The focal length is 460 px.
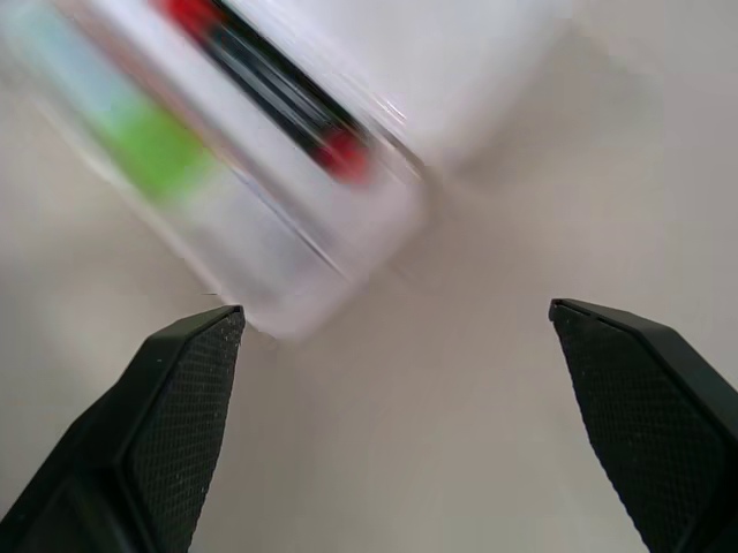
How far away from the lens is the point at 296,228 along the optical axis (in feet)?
0.63

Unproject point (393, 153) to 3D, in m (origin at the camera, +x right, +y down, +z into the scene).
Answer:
(0.013, -0.051, 0.188)

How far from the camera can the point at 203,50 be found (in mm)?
202

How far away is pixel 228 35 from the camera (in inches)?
7.88

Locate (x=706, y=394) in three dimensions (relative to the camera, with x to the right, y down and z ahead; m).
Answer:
(0.047, 0.016, 0.062)

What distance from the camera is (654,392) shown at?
68 mm

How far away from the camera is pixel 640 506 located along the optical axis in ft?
0.23

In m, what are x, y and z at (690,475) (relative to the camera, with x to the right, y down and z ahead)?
(0.045, 0.027, 0.061)

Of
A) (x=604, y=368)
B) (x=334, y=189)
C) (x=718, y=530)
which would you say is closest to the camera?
(x=718, y=530)

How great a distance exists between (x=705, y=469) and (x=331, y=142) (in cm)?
16.6

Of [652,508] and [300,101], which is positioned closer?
[652,508]

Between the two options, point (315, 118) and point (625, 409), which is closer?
point (625, 409)

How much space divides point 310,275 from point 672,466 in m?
0.14

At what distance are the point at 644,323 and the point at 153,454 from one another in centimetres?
7.9

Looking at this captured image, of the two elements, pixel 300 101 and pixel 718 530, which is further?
pixel 300 101

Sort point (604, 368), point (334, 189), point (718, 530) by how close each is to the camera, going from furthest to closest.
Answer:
point (334, 189)
point (604, 368)
point (718, 530)

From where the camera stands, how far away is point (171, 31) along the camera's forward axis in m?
0.21

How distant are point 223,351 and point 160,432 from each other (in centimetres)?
2.8

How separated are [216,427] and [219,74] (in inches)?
6.65

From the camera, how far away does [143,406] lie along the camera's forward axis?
60mm

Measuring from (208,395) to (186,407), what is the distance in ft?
0.03

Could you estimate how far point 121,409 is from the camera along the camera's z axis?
0.198ft

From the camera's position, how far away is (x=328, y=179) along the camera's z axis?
0.630 feet
